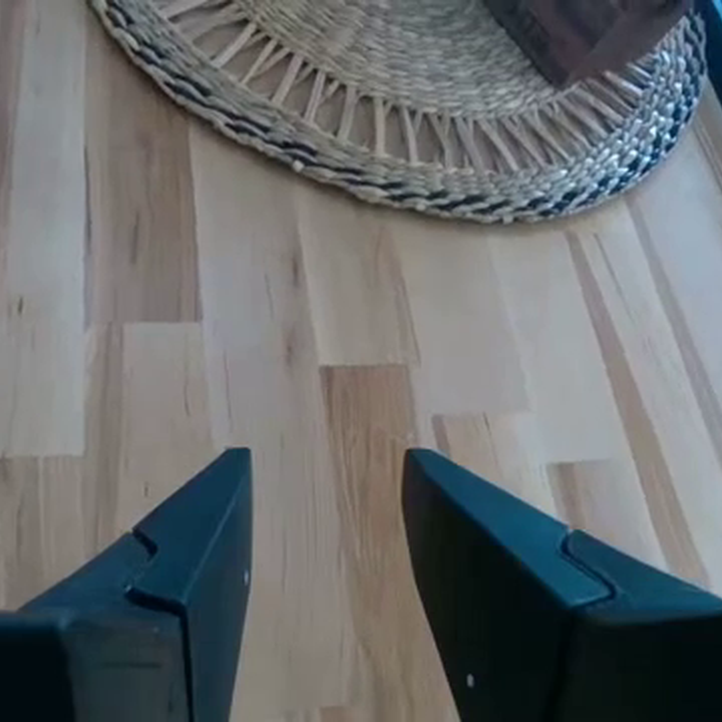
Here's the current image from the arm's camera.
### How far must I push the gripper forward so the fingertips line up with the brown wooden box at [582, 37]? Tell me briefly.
27.4 centimeters along the approach axis.

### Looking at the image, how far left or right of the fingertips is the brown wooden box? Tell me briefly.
Best guess: 14.6 centimeters right.

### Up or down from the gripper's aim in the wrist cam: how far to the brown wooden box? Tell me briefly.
Should be 9.6 centimeters up.

